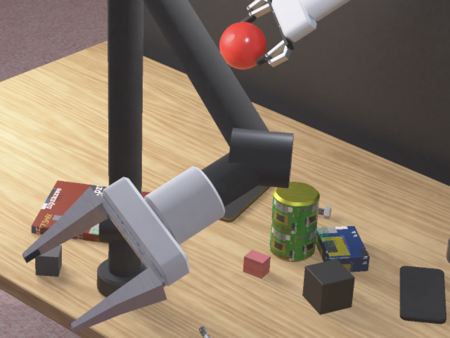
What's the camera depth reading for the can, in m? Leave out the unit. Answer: 2.24
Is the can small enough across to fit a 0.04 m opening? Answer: No
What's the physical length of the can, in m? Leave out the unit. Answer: 0.13
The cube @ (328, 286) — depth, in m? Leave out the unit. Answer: 2.14
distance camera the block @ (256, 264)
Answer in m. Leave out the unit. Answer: 2.23
